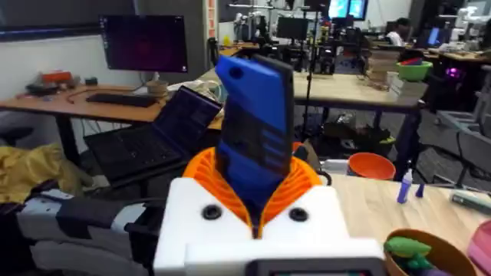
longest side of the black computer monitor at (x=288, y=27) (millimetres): 500
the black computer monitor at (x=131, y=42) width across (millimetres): 363
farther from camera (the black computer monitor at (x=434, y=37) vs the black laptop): black computer monitor
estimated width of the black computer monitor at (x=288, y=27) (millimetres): 326
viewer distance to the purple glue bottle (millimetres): 772
